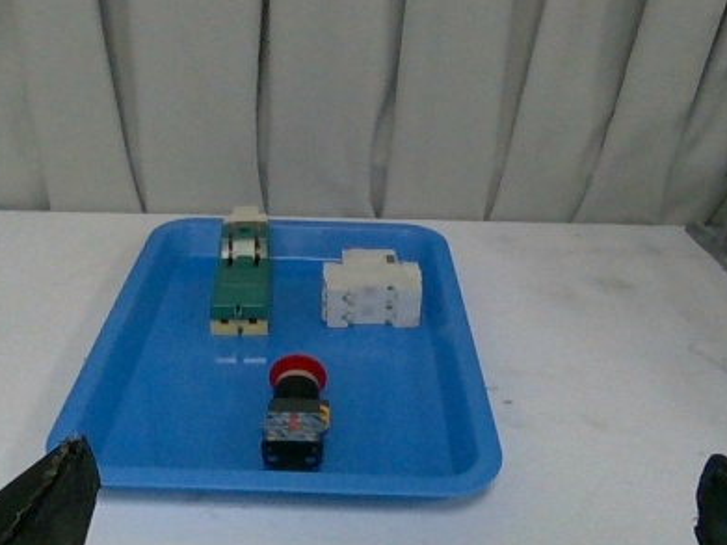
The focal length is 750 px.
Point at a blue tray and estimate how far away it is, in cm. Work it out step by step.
Location: (166, 400)
Opposite edges: (91, 350), (475, 363)
Span in pixels = √((475 - 91)² + (363 - 350)²) = 384 px
Actual span ≈ 26.3 cm
Depth = focal length · actual span / span in pixels = 750 · 26.3 / 384 = 51.4 cm
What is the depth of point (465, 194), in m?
0.717
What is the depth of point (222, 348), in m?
0.564
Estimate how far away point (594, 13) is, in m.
0.625
